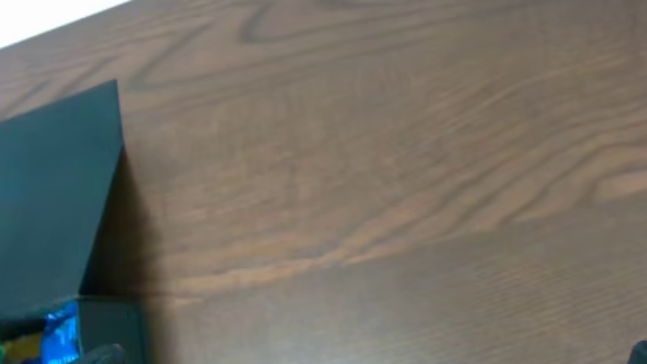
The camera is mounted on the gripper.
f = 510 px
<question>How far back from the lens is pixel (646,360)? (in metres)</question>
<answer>0.081 m</answer>
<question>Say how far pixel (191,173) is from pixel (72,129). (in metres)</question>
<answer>0.164 m</answer>
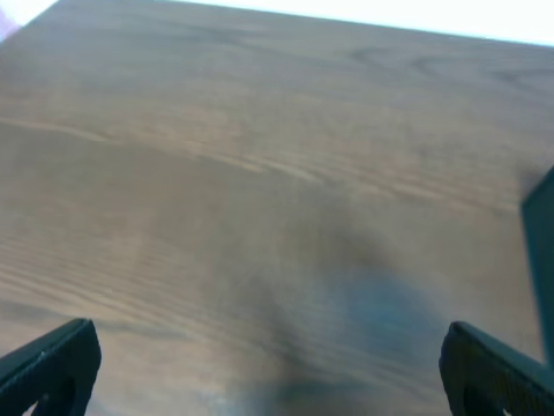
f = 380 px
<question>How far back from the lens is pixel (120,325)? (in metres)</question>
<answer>0.289 m</answer>
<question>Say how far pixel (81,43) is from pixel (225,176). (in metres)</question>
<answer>0.354 m</answer>
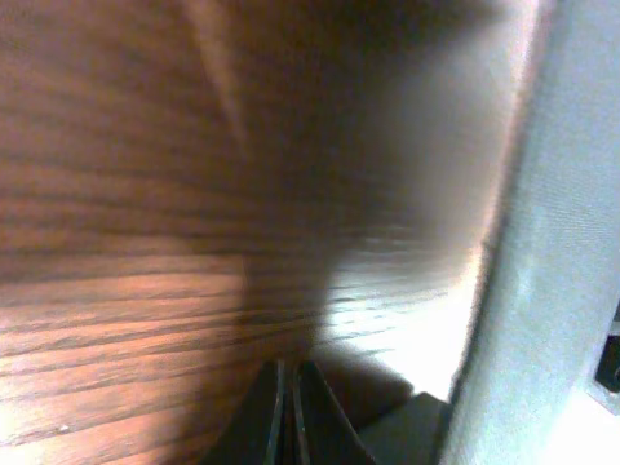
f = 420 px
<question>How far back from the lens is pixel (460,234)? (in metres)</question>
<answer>0.261 m</answer>
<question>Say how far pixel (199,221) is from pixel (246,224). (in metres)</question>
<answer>0.017 m</answer>
